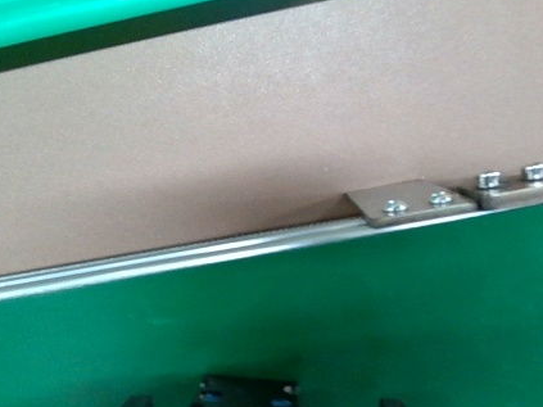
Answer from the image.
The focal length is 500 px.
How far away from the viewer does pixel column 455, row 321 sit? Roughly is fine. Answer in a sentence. Pixel column 455, row 321 sits about 15 centimeters away.
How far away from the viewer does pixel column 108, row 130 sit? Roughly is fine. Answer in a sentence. Pixel column 108, row 130 sits about 22 centimeters away.
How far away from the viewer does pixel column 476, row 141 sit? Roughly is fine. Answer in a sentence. Pixel column 476, row 141 sits about 21 centimeters away.
